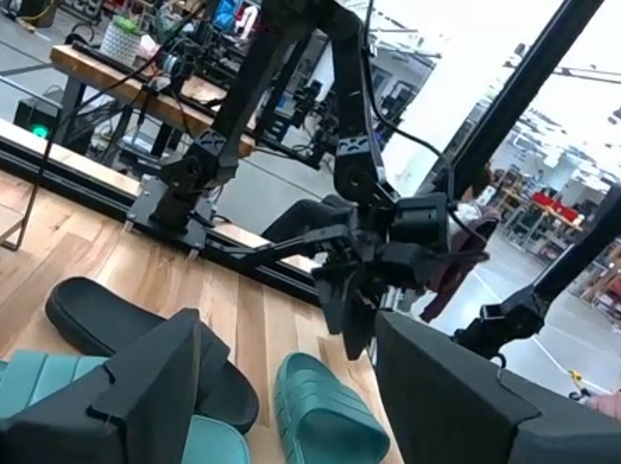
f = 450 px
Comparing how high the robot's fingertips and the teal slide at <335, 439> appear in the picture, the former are higher.
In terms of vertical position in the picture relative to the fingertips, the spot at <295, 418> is further down.
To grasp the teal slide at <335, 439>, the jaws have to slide right.
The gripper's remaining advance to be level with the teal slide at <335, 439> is 27.4 centimeters.
